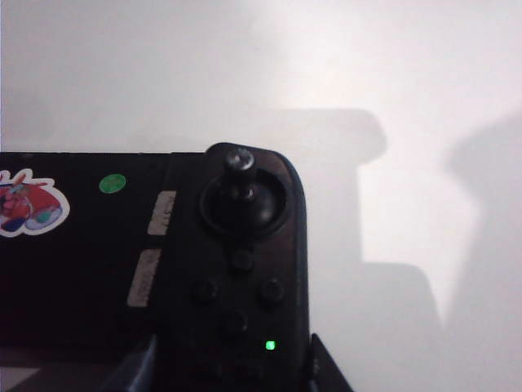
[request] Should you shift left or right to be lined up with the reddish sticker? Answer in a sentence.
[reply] Relative to the end effector, the reddish sticker falls on the left.
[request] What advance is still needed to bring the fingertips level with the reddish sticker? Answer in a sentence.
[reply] In the pointing direction, the distance still to close between the jaws and the reddish sticker is 0.051 m.
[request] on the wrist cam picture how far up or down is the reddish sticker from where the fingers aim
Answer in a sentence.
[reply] Measured in the wrist cam image, the reddish sticker's vertical distance from the end effector's aim line is 0.006 m up.
